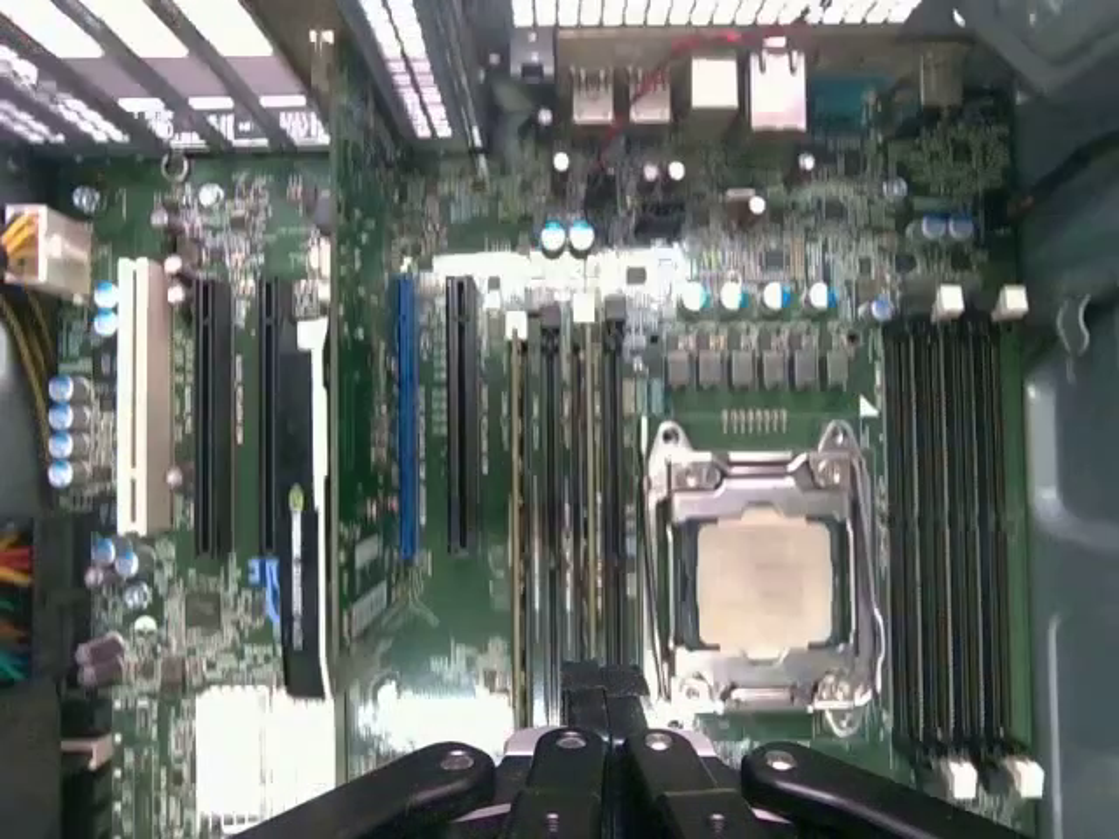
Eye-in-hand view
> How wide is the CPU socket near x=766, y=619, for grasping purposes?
7.4 cm
